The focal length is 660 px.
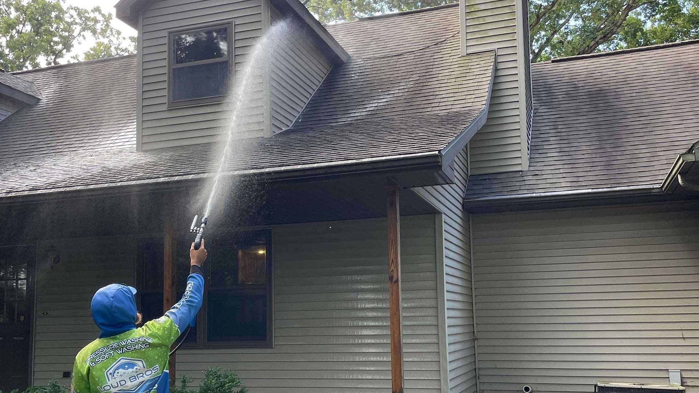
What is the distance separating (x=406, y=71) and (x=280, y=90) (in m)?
2.21

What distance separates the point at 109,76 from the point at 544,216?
848 centimetres

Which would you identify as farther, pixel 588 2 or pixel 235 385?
pixel 588 2

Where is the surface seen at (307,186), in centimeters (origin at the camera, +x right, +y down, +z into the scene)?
(-41, -10, 631)

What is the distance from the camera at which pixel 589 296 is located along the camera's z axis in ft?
28.9

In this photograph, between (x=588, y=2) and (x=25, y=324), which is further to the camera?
(x=588, y=2)

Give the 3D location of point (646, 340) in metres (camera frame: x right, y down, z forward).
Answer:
(3.84, 1.86, 8.52)

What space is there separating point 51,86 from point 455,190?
8.44m

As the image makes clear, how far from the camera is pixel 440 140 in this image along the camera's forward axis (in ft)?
19.9

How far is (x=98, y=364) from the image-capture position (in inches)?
119

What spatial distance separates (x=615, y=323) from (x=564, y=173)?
2.11 metres

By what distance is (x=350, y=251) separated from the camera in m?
8.50

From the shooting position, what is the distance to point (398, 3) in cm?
2472

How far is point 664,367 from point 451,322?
2.82 m

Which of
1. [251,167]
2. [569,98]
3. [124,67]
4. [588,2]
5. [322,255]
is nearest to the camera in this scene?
[251,167]

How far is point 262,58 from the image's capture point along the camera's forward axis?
8664 millimetres

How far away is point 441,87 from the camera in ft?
30.6

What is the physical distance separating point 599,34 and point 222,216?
1593 centimetres

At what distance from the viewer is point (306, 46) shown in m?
9.89

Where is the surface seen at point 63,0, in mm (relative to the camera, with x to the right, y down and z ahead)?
(-11450, -7840, 26344)

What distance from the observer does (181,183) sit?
6.32m

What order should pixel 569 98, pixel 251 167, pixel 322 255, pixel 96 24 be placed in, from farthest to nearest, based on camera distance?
pixel 96 24 → pixel 569 98 → pixel 322 255 → pixel 251 167

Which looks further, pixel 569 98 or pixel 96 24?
pixel 96 24
